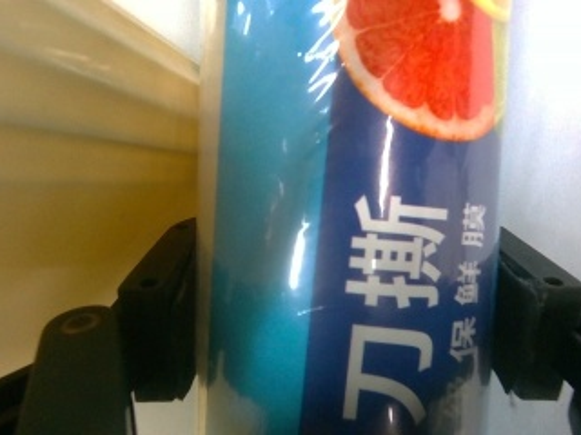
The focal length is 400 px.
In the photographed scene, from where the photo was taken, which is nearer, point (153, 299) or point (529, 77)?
point (153, 299)

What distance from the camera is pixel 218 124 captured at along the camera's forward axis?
0.06m

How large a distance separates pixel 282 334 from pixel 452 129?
36mm

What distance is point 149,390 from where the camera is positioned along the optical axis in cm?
7.4

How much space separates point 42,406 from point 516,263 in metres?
0.08

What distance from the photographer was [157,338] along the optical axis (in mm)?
70

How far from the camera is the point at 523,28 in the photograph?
9.5 centimetres

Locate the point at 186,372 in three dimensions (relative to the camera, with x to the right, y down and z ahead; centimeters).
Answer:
(-2.1, 3.1, 7.7)

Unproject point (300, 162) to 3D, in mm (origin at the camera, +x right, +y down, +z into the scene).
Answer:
(1, -7, 52)

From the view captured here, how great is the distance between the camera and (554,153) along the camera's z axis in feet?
0.31

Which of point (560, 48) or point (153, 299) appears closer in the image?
point (153, 299)

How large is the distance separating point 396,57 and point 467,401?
5.1 cm

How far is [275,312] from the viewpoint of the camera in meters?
0.05

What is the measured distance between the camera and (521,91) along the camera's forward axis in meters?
0.10

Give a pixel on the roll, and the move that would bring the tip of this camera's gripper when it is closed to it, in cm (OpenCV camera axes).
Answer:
(345, 225), offset (-0.4, -0.6, -6.3)

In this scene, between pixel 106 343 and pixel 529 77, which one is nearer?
pixel 106 343

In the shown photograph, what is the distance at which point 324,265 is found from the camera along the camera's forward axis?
0.05m
